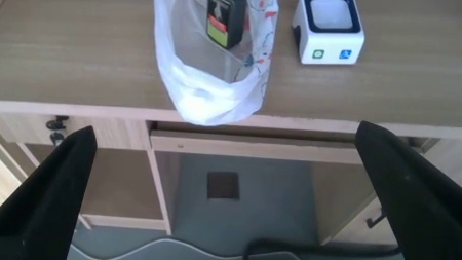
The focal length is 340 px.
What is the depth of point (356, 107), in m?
0.503
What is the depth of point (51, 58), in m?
0.561
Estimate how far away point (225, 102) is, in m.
0.439
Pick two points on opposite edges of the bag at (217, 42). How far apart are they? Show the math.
Actual span ≈ 16.8 cm
Endpoints: (155, 42), (273, 42)
Span in pixels = 273 − 155 = 118 px
